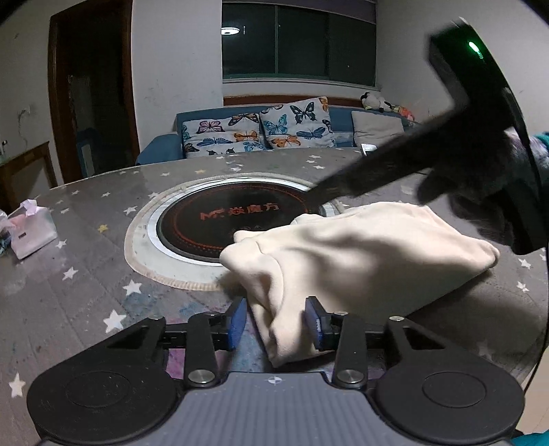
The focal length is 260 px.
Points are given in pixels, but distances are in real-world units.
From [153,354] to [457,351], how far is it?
0.317 ft

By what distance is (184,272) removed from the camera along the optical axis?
9.60 inches

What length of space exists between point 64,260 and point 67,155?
2411mm

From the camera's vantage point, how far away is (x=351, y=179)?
16.2cm

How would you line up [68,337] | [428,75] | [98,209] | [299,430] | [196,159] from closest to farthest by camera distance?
[299,430]
[68,337]
[98,209]
[196,159]
[428,75]

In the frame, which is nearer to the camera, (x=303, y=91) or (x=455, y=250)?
(x=455, y=250)

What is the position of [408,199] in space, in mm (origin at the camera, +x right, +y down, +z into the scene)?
(227, -70, 393)

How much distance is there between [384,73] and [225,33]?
204.0cm

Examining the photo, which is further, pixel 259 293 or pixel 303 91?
pixel 303 91

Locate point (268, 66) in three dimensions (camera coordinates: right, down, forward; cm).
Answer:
(-9.0, -200.2, 243.2)

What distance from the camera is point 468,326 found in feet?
0.561

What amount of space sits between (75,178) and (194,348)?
276.4cm

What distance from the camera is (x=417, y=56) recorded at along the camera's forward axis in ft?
6.479

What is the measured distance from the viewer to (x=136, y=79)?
1.580 meters

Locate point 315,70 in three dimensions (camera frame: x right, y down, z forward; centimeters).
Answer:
(48.3, -207.5, 259.5)

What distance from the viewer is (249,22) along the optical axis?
206.6 cm

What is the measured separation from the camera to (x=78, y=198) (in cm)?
42.8

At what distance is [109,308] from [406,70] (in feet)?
11.049

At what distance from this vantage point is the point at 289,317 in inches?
5.89

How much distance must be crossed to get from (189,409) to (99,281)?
9.61 inches

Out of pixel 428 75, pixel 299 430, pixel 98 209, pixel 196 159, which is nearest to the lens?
pixel 299 430

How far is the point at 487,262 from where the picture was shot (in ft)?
0.658

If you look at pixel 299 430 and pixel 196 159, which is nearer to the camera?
pixel 299 430
